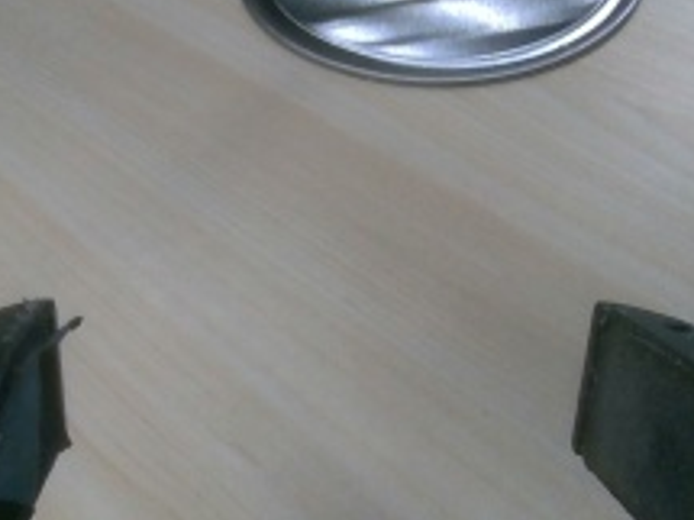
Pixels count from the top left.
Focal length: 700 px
**Estimate how far from the lens the point at 282,447 is. (in centimeters)**
Approx. 16.0 cm

**Estimate how far from the lens the point at 569,260 is. (in centimeters)**
Approx. 19.1 cm

**Estimate how far from the lens the point at 350,347 is. (in centimeters)**
Approx. 17.5 cm

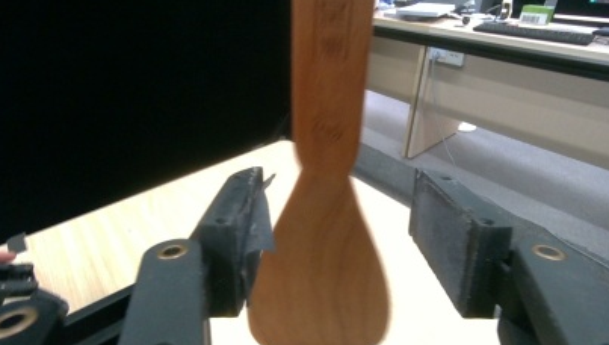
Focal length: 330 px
**Estimate how far from the lens the point at 386,121 is. (in centimeters)**
Approx. 259.3 cm

**Estimate how far from the lens the point at 321,161 is. (in centimeters)**
Approx. 13.1 cm

**Estimate how far from the lens the point at 304,118 is. (in centimeters)**
Approx. 12.6 cm

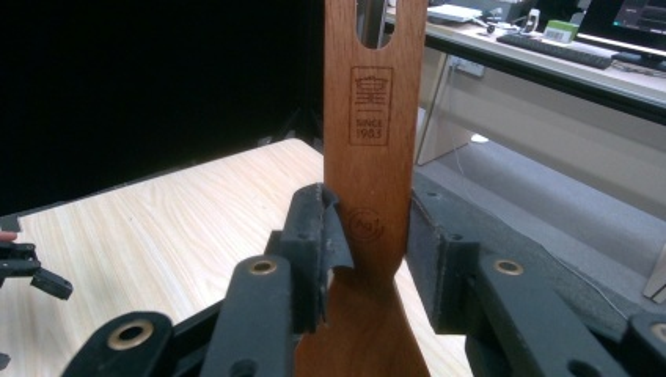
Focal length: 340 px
**Estimate how far from the lens the point at 237,60 is. (in centimeters)**
Approx. 92.8 cm

**Estimate how far from the lens the point at 74,256 is. (in centimeters)**
Approx. 47.6 cm

**Estimate how far from the lens the point at 548,197 is. (in centimeters)**
Approx. 218.2 cm

